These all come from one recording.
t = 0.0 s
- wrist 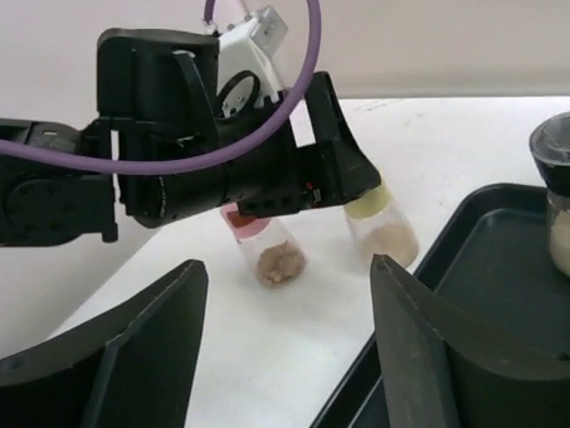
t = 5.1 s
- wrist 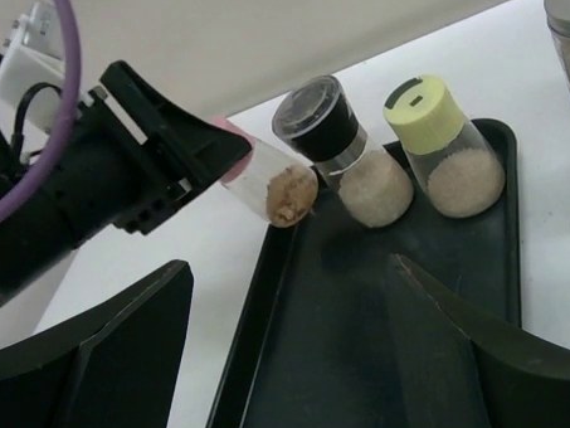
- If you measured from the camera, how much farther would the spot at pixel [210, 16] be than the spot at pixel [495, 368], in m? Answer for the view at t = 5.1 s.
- 0.597 m.
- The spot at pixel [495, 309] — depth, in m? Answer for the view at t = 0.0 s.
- 0.420 m.
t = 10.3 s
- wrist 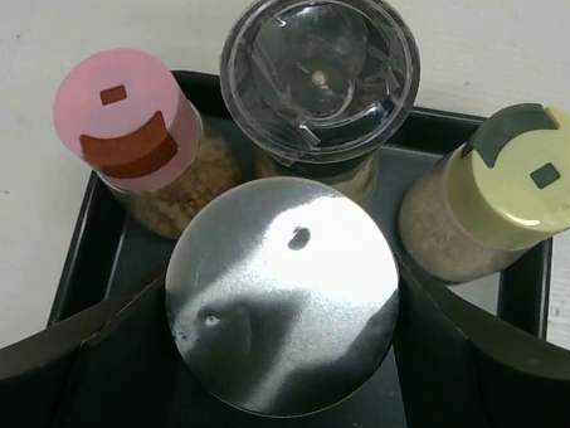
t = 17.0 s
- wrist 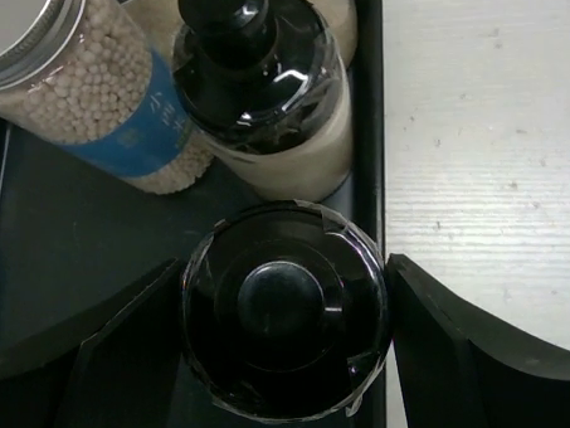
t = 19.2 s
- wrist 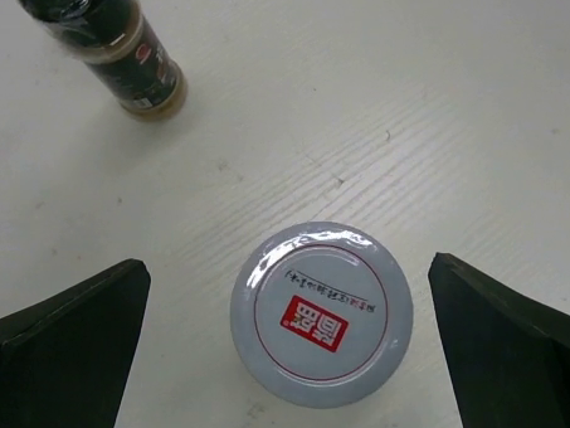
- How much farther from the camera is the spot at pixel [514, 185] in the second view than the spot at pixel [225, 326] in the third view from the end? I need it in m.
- 0.231 m.
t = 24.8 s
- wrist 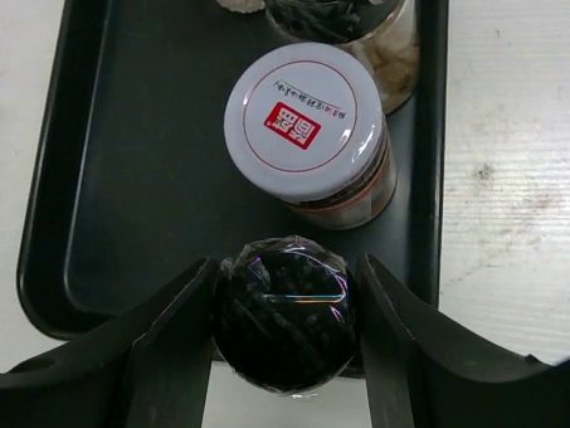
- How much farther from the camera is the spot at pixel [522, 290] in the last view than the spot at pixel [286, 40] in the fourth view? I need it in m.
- 0.091 m.
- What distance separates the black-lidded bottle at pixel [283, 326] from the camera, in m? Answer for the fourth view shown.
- 0.119 m.
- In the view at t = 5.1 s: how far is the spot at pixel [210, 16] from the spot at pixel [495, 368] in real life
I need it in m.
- 0.674 m.
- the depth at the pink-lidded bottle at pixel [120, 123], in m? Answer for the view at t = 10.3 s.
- 0.179 m.
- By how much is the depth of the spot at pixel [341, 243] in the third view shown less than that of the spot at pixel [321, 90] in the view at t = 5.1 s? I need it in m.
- 0.247 m.
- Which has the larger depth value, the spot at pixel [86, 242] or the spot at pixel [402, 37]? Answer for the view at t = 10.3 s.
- The spot at pixel [86, 242].
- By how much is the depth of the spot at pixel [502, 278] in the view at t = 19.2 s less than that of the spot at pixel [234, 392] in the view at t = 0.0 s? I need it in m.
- 0.231 m.
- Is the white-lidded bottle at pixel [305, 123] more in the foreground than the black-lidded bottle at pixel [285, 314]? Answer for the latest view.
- No.
